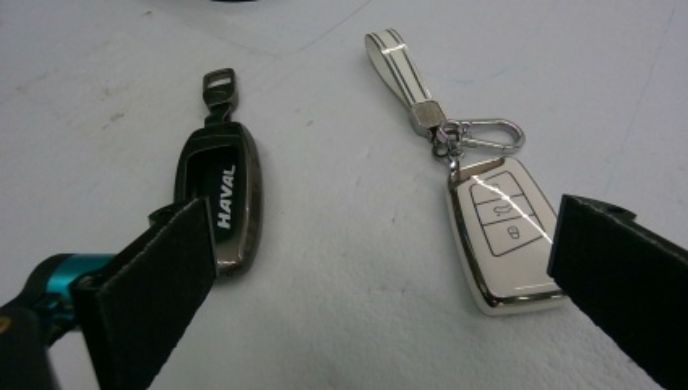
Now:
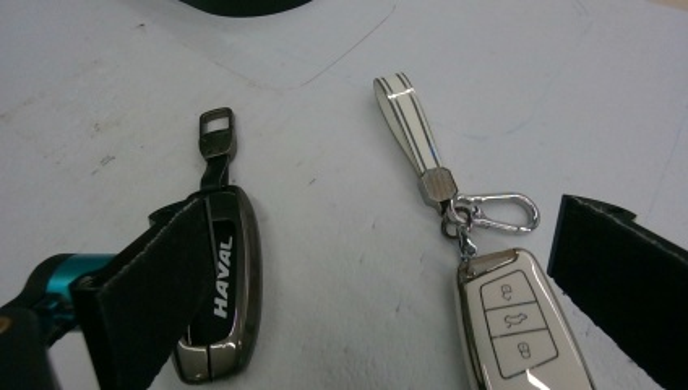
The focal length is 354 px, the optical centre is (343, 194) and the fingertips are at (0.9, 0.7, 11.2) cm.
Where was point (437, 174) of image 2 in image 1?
[425, 106]
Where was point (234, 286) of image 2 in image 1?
[236, 203]
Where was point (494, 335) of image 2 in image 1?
[484, 223]
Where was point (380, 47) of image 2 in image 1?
[372, 18]
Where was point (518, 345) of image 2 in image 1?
[508, 229]
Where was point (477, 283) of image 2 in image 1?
[467, 184]
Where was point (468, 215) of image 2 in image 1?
[456, 135]
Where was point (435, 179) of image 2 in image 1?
[424, 110]
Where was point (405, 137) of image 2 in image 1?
[397, 81]
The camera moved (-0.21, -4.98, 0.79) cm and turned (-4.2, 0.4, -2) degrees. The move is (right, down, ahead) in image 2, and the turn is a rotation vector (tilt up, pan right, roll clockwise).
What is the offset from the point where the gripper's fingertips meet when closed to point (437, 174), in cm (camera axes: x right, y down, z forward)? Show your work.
Same point in image 1: (425, 106)
Lens distortion: small
Without the rotation = (425, 106) rotated by (4.2, -0.4, 2) degrees = (428, 81)
Parallax in y = 81 - 174 = -93 px
Pixels from centre = 81 - 194 = -113 px
Depth = (focal length * move down - pixels from centre * move ahead) / parallax = (354 * (-4.98) - (-113) * 0.79) / (-93) = (-1762.92 - (-89.27)) / (-93) = -1673.65 / (-93) = 18.0 cm
Right of the camera = (x - centre x) * depth / focal length = (437 - 343) * 18.0 / 354 = 4.8 cm
Down from the camera = (y - centre y) * depth / focal length = (174 - 194) * 18.0 / 354 = -1.0 cm
From the fingertips = (right, down, depth) - fingertips = (4.8, -1.0, 18.0) - (0.9, 0.7, 11.2) = (3.9, -1.7, 6.8) cm
Between the fingers? no
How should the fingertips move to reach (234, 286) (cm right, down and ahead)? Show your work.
Same point in image 1: (236, 203)
Lens distortion: small
Without the rotation = (236, 203) rotated by (4.2, -0.4, 2) degrees = (233, 173)
Parallax in y = 173 - 286 = -113 px
Pixels from centre = 173 - 194 = -21 px
Depth = (focal length * move down - pixels from centre * move ahead) / parallax = (354 * (-4.98) - (-21) * 0.79) / (-113) = (-1762.92 - (-16.59)) / (-113) = -1746.33 / (-113) = 15.5 cm
Right of the camera = (x - centre x) * depth / focal length = (234 - 343) * 15.5 / 354 = -4.8 cm
Down from the camera = (y - centre y) * depth / focal length = (286 - 194) * 15.5 / 354 = 4.0 cm
From the fingertips = (right, down, depth) - fingertips = (-4.8, 4.0, 15.5) - (0.9, 0.7, 11.2) = (-5.7, 3.3, 4.3) cm
Between the fingers? no
